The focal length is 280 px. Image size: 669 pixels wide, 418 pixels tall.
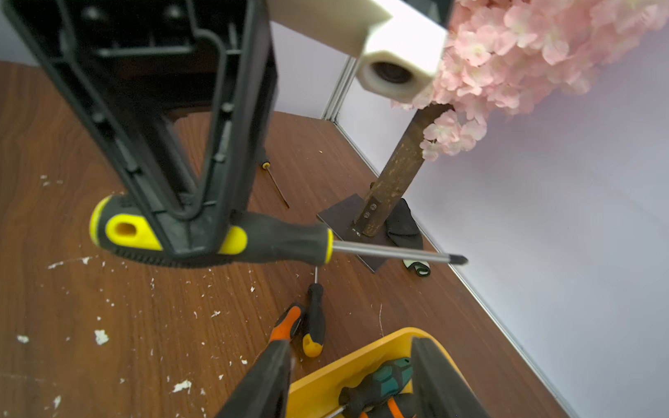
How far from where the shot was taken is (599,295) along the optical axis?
436 mm

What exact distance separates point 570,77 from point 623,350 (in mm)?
418

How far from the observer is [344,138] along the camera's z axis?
3.011 feet

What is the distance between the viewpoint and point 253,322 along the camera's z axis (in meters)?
0.347

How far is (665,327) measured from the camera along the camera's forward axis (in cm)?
38.7

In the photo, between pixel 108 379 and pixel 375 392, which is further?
pixel 375 392

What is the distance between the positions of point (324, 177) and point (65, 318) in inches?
19.58

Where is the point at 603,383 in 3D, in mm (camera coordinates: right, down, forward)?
(427, 258, 439)

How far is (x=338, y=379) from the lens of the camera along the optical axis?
0.292m

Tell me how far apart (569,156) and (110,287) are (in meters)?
0.669

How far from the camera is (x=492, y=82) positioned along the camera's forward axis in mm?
298

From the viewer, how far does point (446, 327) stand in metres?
0.482

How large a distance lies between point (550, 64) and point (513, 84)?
48mm

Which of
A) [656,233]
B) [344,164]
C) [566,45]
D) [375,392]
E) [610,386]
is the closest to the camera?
[566,45]

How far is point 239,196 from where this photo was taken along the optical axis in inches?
4.44

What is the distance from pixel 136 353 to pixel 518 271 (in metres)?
0.591

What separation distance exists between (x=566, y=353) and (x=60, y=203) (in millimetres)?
785

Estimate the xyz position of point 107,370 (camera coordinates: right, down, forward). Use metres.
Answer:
(-0.204, 0.135, 0.257)

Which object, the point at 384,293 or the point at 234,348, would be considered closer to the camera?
the point at 234,348

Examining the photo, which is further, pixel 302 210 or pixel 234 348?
pixel 302 210

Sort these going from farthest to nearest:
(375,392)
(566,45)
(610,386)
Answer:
1. (610,386)
2. (375,392)
3. (566,45)

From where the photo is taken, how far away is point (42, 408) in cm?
22.6

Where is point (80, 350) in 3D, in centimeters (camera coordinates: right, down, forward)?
(-23.0, 11.9, 25.9)
